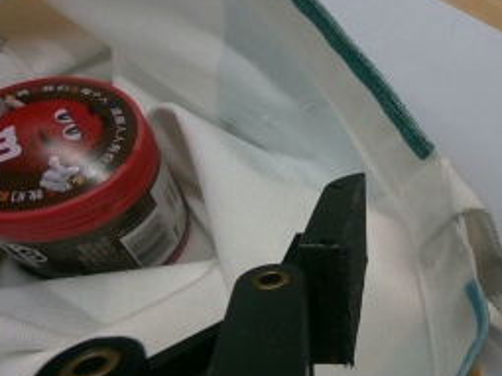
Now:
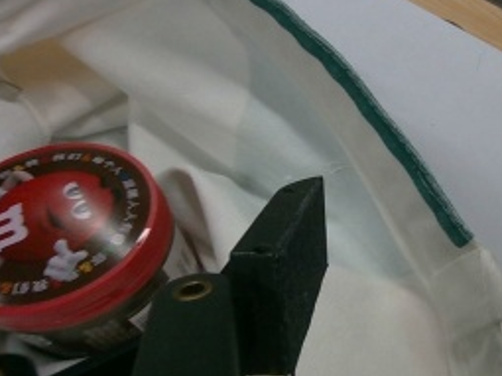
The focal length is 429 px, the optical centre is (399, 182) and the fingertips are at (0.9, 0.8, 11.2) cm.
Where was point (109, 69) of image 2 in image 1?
[89, 20]
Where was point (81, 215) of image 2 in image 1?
[72, 136]
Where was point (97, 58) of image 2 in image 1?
[77, 9]
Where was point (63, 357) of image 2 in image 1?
[48, 276]
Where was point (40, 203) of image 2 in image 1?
[32, 126]
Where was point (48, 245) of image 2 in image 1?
[41, 160]
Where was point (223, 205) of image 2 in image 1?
[205, 137]
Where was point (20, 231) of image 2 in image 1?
[15, 148]
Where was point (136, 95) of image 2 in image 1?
[118, 46]
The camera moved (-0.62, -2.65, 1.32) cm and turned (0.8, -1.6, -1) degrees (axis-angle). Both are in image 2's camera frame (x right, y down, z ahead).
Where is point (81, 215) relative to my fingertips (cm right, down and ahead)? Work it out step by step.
Match in image 1: (72, 136)
Lens distortion: small
With the camera's turn undone = (72, 136) rotated by (-0.8, 1.6, 1) degrees = (92, 137)
Parallax in y = 137 − 215 = -78 px
Pixels from centre = 137 − 182 = -45 px
Depth = (focal length × move down − pixels from centre × move ahead) / parallax = (429 × (-2.65) − (-45) × 1.32) / (-78) = (-1136.85 − (-59.4)) / (-78) = -1077.45 / (-78) = 13.8 cm
Right of the camera ≈ -10.4 cm
Down from the camera ≈ 1.1 cm
From the fingertips = (right, down, depth) − fingertips = (-10.4, 1.1, 13.8) − (0.9, 0.8, 11.2) = (-11.3, 0.3, 2.6) cm
Between the fingers? no
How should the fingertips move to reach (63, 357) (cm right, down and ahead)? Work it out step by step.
Match in image 1: (48, 276)
Lens distortion: small
With the camera's turn undone = (48, 276) rotated by (-0.8, 1.6, 1) degrees = (65, 274)
Parallax in y = 274 − 357 = -83 px
Pixels from centre = 274 − 182 = 92 px
Depth = (focal length × move down − pixels from centre × move ahead) / parallax = (429 × (-2.65) − 92 × 1.32) / (-83) = (-1136.85 − 121.44) / (-83) = -1258.29 / (-83) = 15.2 cm
Right of the camera = (x − centre x) × depth / focal length = (63 − 399) × 15.2 / 429 = -11.9 cm
Down from the camera = (y − centre y) × depth / focal length = (357 − 182) × 15.2 / 429 = 6.2 cm
From the fingertips = (right, down, depth) − fingertips = (-11.9, 6.2, 15.2) − (0.9, 0.8, 11.2) = (-12.8, 5.4, 4.0) cm
Between the fingers? no
